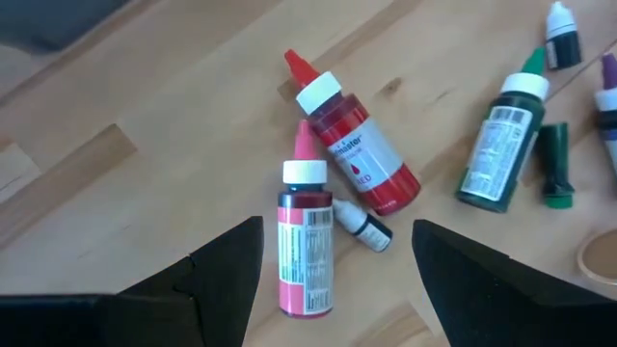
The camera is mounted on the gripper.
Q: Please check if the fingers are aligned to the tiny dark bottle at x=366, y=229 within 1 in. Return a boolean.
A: False
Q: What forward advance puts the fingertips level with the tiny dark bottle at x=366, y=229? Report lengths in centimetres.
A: Approx. 8.4 cm
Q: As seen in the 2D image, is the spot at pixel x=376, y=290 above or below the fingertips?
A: Below
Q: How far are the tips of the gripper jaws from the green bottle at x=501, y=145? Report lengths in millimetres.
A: Approx. 154 mm
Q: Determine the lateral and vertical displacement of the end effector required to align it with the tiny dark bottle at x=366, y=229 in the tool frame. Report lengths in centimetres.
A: 2.6 cm to the right, 4.7 cm down
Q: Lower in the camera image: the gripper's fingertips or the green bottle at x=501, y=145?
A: The gripper's fingertips
